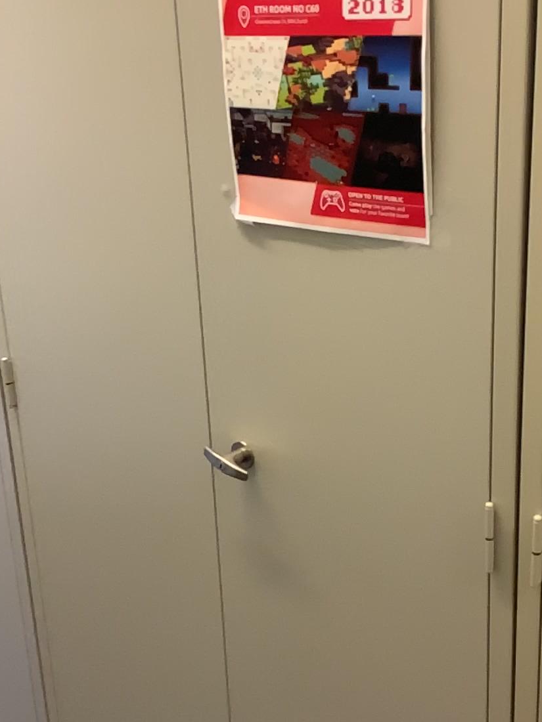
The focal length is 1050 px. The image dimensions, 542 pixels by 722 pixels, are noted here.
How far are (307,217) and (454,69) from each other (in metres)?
0.28

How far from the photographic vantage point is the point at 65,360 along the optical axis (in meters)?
1.73

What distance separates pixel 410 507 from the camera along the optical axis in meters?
1.31

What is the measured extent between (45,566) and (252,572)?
0.56 metres

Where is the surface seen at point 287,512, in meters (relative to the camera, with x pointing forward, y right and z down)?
(1.47, 0.02, 0.21)

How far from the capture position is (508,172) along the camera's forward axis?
1084 millimetres

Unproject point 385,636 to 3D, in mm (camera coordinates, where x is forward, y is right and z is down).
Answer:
(1401, 154, 369)

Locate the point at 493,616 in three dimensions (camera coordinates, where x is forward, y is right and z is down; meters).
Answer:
(1.26, 0.27, 0.31)

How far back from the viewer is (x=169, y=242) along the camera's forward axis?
148 centimetres

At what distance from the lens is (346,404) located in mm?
1336

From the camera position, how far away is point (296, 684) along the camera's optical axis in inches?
61.6

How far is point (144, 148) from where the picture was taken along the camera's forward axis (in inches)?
57.4

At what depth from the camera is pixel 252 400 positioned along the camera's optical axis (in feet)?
4.75

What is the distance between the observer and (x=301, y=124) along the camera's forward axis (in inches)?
48.4
